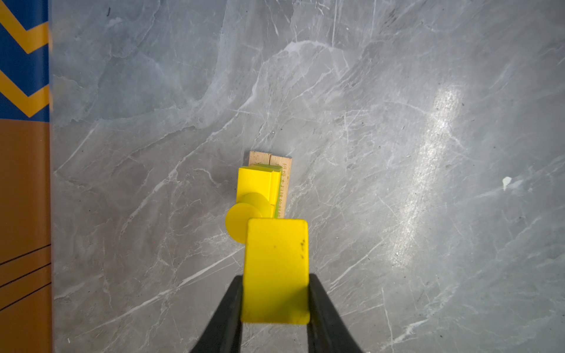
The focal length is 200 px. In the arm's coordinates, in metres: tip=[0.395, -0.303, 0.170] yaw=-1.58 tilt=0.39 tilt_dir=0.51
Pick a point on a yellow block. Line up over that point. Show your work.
Yellow block: at (275, 270)
Where the gripper would land: (273, 287)
Error right in the image ≈ 0.002 m
Error up in the image ≈ 0.013 m
Image right, in the arm's axes = (cos(yaw), sin(yaw)) = (cos(-1.58), sin(-1.58)) = (-0.009, -1.000)
Image up, in the arm's axes = (-sin(yaw), cos(yaw)) = (1.000, -0.009)
Move = error right × image right + error up × image up = 0.002 × (-0.009, -1.000) + 0.013 × (1.000, -0.009) = (0.013, -0.002) m
New position = tip + move = (0.395, -0.303) + (0.013, -0.002) = (0.408, -0.305) m
Distance to move = √(0.013² + (-0.002)²) = 0.013 m
Lined up to begin with (within 0.02 m)? 0.013 < 0.02, so yes
